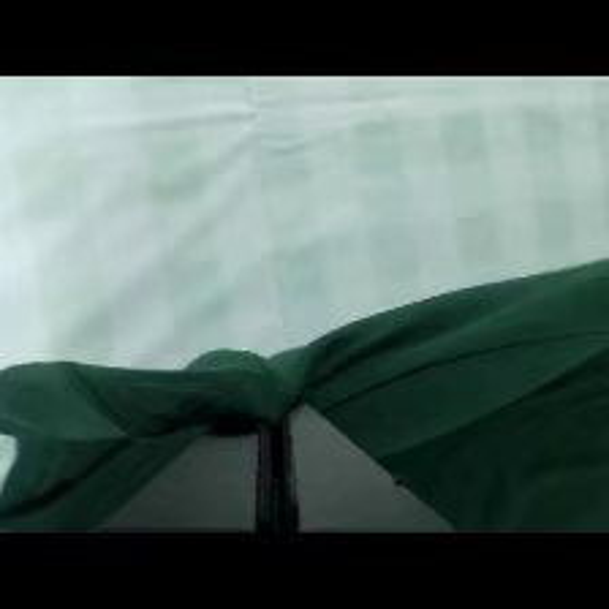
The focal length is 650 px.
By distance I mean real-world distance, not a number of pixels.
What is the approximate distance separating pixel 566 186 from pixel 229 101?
0.977 feet

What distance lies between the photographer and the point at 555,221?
0.55 meters

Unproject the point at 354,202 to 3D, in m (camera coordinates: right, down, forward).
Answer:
(0.052, -0.083, 0.482)

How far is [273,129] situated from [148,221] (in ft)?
0.37

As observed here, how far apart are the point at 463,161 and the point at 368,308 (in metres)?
0.14

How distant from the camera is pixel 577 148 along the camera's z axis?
557 mm

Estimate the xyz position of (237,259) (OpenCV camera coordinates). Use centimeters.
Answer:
(-3.2, -3.8, 45.0)

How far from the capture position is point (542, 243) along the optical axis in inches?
21.41

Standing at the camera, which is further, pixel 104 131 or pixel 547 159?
pixel 547 159

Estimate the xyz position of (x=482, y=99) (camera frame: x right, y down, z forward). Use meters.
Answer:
(0.159, -0.173, 0.522)

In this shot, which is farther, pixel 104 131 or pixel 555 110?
pixel 555 110

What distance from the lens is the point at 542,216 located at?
1.784 feet

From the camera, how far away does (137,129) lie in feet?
1.40

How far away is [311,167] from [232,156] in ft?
0.19

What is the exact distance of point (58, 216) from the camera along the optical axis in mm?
409

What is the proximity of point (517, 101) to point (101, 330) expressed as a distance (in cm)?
37.8

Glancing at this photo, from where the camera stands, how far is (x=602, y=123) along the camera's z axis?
567 mm

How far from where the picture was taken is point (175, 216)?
435 millimetres

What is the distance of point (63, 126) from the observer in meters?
0.41

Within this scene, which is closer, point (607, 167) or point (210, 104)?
point (210, 104)

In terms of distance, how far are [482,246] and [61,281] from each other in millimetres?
321
